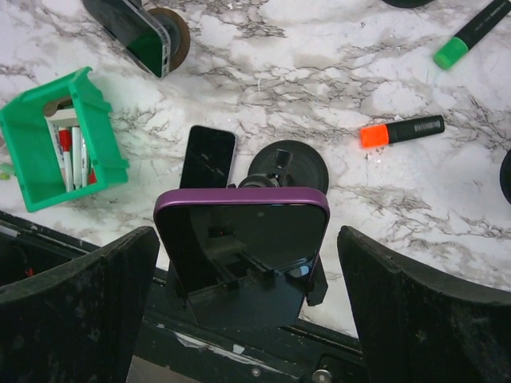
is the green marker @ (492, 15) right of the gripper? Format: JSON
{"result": true}

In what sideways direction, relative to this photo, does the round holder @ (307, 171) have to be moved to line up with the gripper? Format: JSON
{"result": "left"}

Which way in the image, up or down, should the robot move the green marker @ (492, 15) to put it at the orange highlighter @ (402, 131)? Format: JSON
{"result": "down"}

